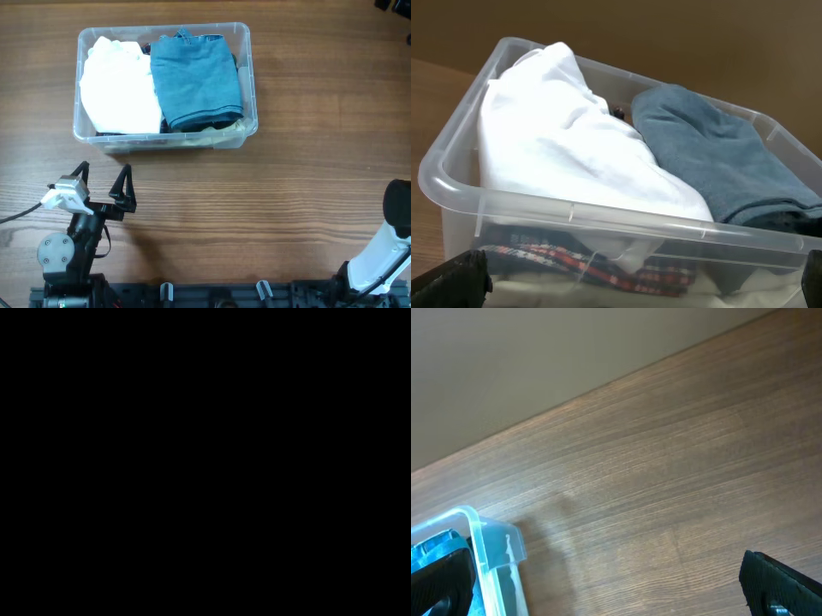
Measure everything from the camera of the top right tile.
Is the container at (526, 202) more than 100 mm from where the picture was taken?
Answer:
Yes.
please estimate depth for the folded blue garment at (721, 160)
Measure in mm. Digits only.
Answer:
329
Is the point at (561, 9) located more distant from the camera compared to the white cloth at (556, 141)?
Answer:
Yes.
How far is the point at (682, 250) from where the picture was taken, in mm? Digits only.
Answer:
209
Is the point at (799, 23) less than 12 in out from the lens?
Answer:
No.
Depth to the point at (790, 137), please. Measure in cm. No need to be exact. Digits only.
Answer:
43
